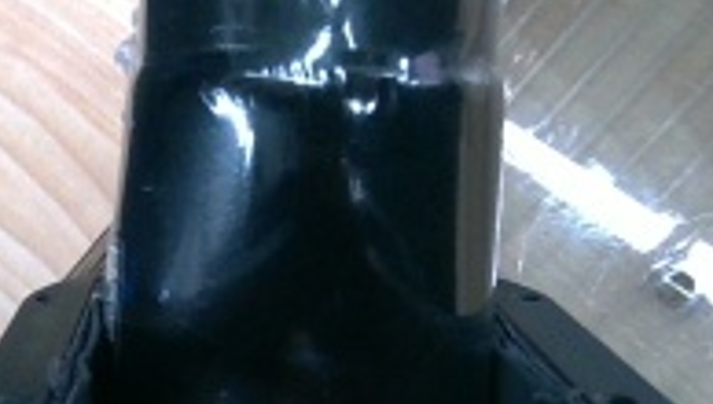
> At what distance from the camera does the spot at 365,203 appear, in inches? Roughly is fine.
3in.
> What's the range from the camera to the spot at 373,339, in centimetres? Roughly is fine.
Around 8cm.
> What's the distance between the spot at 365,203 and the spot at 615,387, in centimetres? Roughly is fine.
Approximately 3cm.
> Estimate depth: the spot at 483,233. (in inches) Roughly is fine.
Close to 3in.
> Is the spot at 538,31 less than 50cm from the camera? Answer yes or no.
Yes
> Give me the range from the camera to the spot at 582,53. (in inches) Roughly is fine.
About 8in from the camera.
